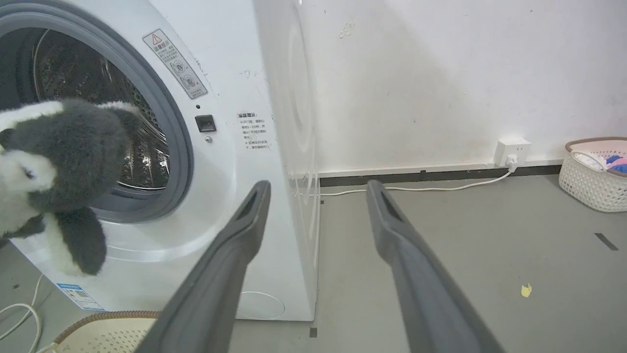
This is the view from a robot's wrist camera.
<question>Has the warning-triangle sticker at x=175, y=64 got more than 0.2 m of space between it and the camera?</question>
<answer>yep</answer>
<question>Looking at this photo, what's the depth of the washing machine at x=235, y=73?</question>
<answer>0.254 m</answer>
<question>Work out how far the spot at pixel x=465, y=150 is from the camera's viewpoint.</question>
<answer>0.836 m</answer>
